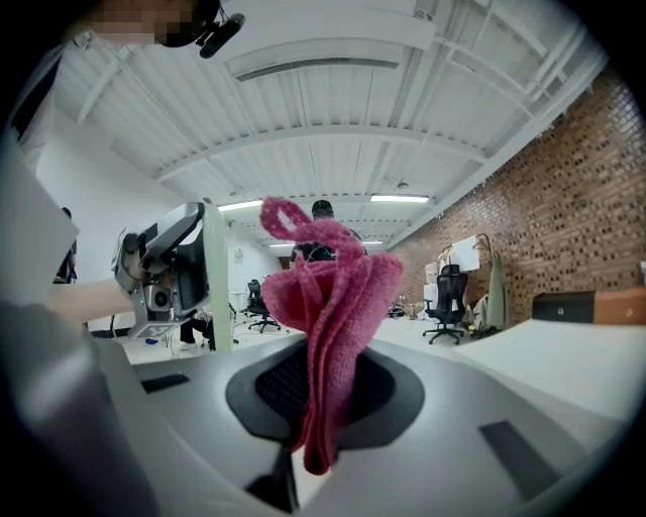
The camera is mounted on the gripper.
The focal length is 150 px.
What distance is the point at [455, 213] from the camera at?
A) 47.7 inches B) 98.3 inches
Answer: B
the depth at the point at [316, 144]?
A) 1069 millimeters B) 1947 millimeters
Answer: B
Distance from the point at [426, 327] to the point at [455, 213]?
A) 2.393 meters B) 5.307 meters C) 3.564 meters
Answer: A
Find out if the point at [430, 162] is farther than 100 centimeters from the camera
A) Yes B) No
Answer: A
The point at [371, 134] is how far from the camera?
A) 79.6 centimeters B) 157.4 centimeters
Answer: B
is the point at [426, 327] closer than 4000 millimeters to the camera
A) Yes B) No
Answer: A
